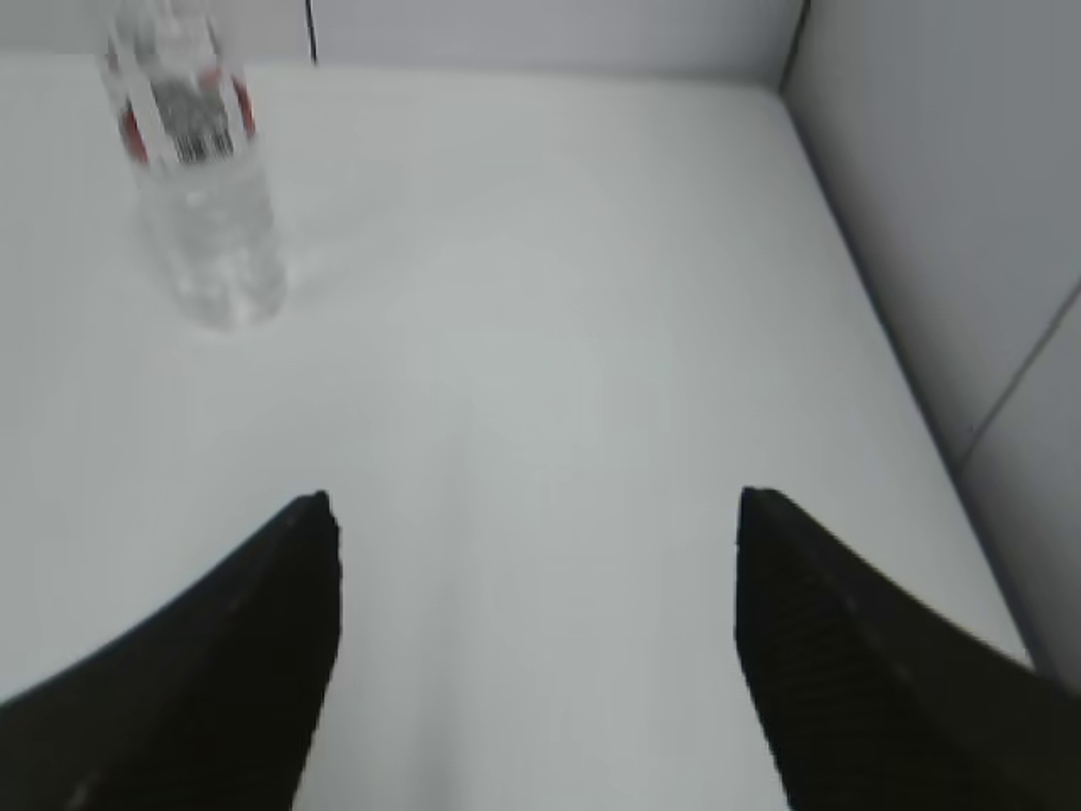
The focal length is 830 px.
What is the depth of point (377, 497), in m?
0.41
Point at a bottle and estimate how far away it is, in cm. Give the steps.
Pixel: (174, 80)
Opposite edges: (135, 173), (255, 137)
Size in pixels = √((255 - 135)² + (173 - 137)²) = 125 px
Physical size ≈ 5.9 cm
Distance from the camera = focal length · physical size / size in pixels = 830 · 5.9 / 125 = 39.2 cm
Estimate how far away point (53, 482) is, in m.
0.39
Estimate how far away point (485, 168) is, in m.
0.59
